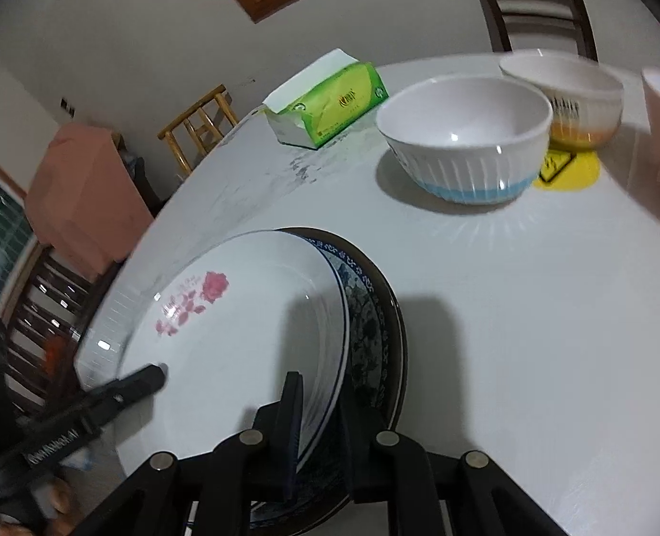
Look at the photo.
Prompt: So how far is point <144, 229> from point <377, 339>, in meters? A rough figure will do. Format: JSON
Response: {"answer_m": 2.21}

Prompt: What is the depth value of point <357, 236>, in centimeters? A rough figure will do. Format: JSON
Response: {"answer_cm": 21}

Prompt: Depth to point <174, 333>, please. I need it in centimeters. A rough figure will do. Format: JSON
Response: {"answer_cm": 19}

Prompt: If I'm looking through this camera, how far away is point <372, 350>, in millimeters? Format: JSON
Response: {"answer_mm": 124}

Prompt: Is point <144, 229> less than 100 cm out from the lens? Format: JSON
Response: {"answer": false}

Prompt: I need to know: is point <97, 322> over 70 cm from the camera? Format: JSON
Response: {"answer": false}

